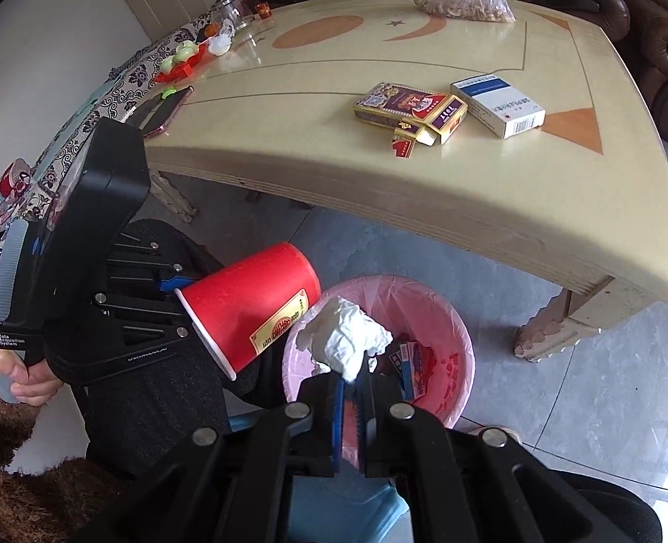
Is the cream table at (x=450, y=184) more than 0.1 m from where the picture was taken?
Yep

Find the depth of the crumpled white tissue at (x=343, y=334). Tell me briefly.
The range from the camera to the crumpled white tissue at (x=343, y=334) is 11.1 cm.

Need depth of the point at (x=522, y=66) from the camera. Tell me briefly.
The camera sees the point at (x=522, y=66) at a depth of 27.2 cm.

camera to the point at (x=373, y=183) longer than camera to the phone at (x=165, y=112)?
Nope

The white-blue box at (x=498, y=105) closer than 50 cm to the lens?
Yep

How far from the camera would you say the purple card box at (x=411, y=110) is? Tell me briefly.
The distance between the lens and the purple card box at (x=411, y=110) is 24.1 cm.

